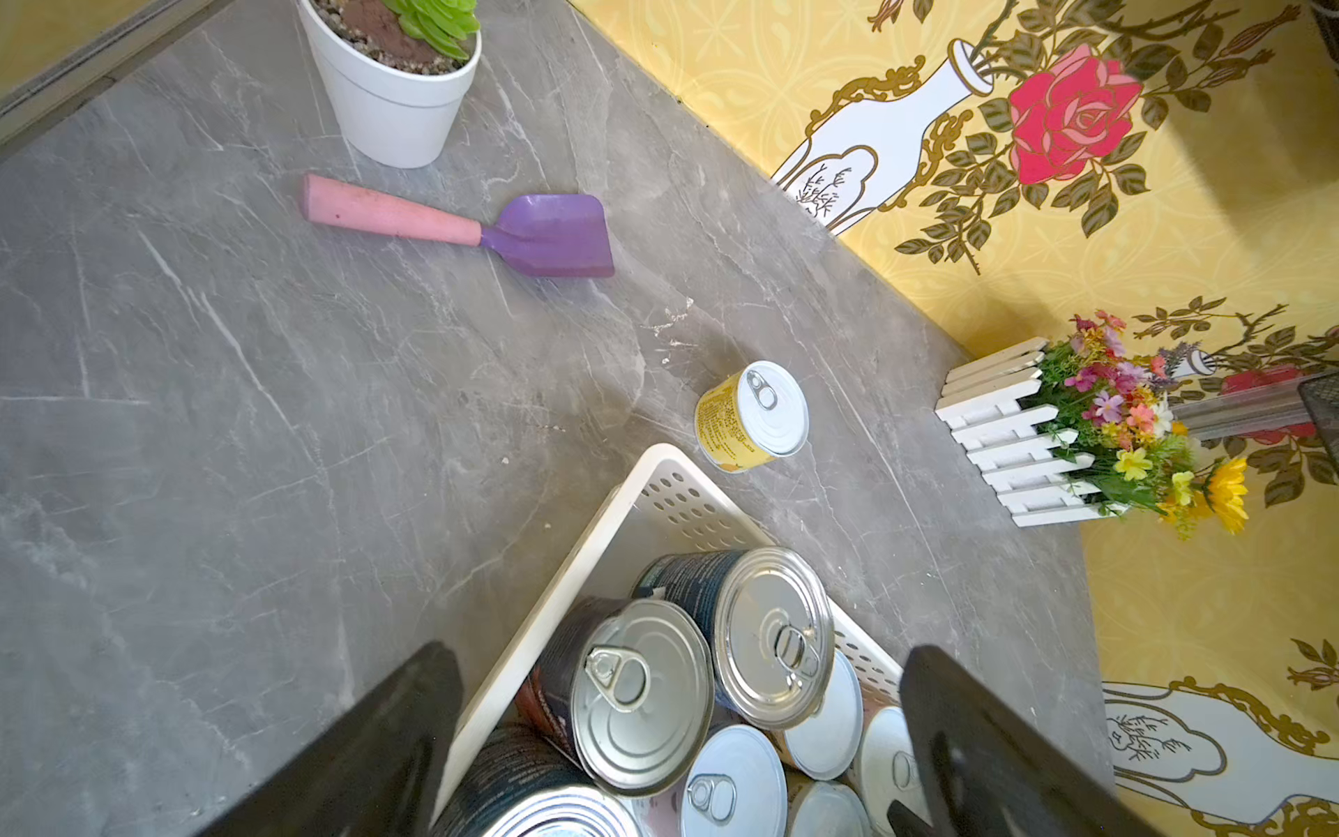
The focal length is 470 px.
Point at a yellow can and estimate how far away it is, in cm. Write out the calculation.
Location: (750, 420)
Edge pixels: (697, 433), (804, 398)
Size in pixels = sqrt((804 - 697)^2 + (433 - 398)^2) = 113 px
Physical size: about 9.3 cm
Depth = focal length * physical size / size in pixels = 470 * 9.3 / 113 = 38.7 cm
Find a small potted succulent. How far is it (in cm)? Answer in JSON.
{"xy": [392, 50], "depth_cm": 26.9}
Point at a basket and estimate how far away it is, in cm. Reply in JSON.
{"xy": [667, 513], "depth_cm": 34.0}
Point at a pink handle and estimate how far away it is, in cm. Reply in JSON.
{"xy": [337, 204], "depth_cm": 27.7}
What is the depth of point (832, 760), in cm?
30.9
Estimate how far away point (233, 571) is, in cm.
23.3
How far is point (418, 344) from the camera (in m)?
0.307
